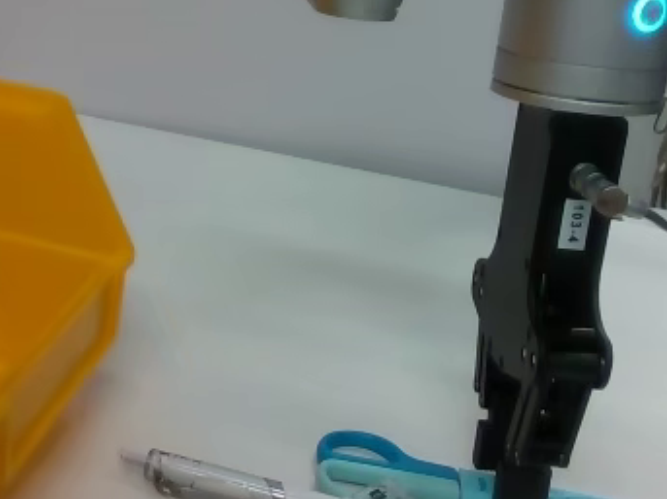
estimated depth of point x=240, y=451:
464 mm.
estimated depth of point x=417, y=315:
604 mm.
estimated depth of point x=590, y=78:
360 mm.
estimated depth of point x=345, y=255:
661 mm.
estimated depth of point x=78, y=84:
806 mm.
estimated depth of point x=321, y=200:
731 mm.
